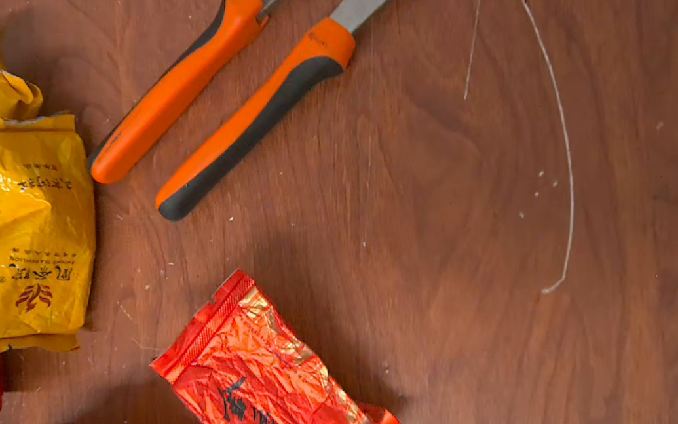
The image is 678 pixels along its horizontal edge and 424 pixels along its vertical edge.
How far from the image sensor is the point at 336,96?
0.661 feet

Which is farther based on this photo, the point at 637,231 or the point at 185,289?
the point at 185,289

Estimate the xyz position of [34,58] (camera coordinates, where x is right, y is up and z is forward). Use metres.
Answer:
(-0.165, 0.077, 0.226)

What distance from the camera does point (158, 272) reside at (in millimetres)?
206

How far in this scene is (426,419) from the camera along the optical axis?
0.604 feet

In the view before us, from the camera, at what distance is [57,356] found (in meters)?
0.21

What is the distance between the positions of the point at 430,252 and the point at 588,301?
60mm

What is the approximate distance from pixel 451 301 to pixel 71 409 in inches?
7.74

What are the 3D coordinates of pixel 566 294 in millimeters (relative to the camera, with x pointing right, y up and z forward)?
(86, -31, 183)

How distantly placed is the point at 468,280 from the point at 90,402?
0.633 feet

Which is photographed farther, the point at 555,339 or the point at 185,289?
the point at 185,289

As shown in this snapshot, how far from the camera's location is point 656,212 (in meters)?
0.18

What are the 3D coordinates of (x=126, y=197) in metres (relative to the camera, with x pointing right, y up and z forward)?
(-0.108, 0.007, 0.212)

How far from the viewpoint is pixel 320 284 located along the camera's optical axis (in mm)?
195

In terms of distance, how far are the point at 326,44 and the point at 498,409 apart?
153 millimetres

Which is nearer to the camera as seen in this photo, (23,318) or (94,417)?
(23,318)

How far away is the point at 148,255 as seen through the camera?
20.8 centimetres

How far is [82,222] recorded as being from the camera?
0.19 m

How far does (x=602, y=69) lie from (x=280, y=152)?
128 millimetres

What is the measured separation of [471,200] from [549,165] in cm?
3.1

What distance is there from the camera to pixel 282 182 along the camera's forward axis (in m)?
0.20
